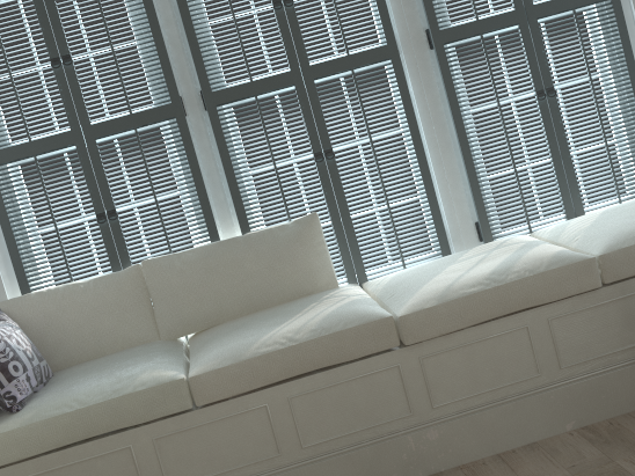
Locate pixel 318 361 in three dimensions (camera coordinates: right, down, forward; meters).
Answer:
(0.00, 0.45, 3.74)

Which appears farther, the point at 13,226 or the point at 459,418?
the point at 13,226

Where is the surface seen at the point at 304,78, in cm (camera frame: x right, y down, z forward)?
(-6, -68, 436)

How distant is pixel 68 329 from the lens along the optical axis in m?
4.21

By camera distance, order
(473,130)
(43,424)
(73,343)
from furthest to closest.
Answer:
1. (473,130)
2. (73,343)
3. (43,424)

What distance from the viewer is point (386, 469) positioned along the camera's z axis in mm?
3815

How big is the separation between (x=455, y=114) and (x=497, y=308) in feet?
3.46

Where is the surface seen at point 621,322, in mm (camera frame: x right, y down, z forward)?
(1137, 315, 3880)

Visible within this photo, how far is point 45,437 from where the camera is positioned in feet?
11.9

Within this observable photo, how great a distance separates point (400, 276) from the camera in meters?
4.28

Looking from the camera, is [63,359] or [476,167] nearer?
[63,359]

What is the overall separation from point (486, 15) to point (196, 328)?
183 centimetres

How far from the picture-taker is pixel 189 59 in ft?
14.3

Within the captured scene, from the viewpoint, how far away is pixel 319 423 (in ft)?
12.4

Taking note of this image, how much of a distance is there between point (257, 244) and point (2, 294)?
3.59 ft

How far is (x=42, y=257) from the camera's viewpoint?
4.31m

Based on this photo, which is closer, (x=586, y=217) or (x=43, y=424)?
(x=43, y=424)

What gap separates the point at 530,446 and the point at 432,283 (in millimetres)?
698

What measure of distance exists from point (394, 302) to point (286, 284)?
1.82 ft

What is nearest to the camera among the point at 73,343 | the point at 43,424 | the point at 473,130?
the point at 43,424

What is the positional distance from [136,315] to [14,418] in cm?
74

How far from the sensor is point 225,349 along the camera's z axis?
151 inches

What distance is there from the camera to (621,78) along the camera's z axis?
4.62 metres
